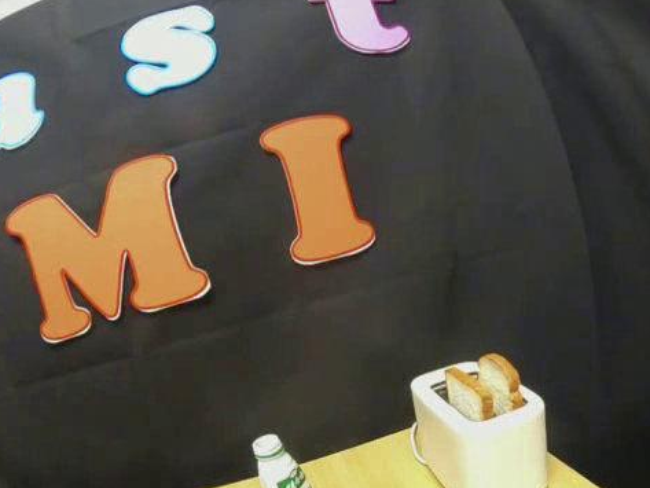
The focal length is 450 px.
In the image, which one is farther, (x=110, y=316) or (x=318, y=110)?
(x=318, y=110)

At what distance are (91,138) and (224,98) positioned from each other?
273mm

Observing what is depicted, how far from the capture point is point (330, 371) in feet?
2.628

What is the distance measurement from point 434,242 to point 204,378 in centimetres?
53.1

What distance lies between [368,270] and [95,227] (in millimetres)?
527

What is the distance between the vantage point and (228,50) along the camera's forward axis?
81.6 cm

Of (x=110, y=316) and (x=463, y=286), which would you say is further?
(x=463, y=286)

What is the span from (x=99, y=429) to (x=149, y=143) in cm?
64.2

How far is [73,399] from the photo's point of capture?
0.733m

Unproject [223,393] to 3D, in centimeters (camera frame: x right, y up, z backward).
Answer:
(-19.6, -31.1, -77.1)

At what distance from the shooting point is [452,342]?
0.841 metres

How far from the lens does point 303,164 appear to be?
2.688 ft

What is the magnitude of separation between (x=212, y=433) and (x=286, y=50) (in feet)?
2.886

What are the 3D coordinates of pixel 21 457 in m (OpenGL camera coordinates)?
(-0.701, -0.482, -0.708)

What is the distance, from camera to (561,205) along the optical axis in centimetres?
89.7

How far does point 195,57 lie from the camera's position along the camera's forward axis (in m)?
0.810

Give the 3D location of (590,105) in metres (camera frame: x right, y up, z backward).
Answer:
(0.561, 0.383, -0.809)

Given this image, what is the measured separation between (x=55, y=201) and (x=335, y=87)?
0.595 meters

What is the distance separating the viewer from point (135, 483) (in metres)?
0.736

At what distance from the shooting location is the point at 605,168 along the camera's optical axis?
2.652 feet
